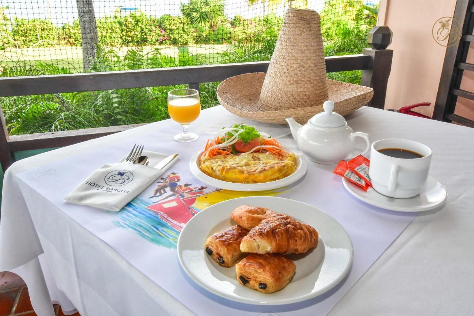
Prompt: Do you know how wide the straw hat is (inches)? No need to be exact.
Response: It measures about 14 in.

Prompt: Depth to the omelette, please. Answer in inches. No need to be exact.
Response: 32 in from the camera.

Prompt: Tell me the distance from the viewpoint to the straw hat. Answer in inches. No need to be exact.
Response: It's about 45 in away.

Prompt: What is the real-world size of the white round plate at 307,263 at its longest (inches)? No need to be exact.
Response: Around 9 in long.

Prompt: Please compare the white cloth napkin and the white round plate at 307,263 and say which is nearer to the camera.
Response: Should be the white round plate.

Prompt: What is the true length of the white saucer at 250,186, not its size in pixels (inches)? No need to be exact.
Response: It measures roughly 7 in.

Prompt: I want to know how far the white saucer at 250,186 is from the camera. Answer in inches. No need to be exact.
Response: 31 in from the camera.

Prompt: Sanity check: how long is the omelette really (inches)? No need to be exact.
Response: That's around 7 in.

